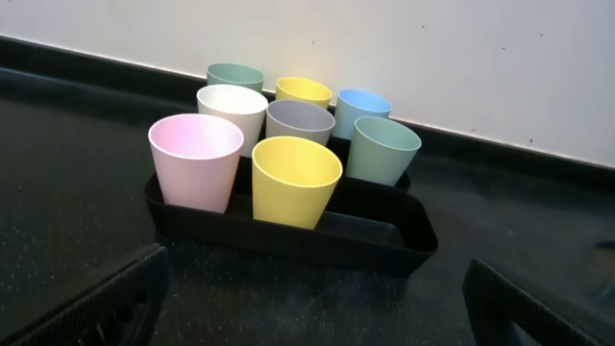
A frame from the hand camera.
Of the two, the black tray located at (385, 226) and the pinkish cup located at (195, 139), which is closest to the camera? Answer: the pinkish cup
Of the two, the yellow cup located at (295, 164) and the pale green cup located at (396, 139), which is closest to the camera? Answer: the yellow cup
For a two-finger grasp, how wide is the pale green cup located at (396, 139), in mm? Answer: ~65 mm
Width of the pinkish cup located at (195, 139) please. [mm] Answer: ~66 mm
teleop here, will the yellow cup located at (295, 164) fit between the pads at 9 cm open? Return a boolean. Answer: true
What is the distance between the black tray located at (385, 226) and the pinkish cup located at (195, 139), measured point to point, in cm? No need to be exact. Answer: ~22 cm
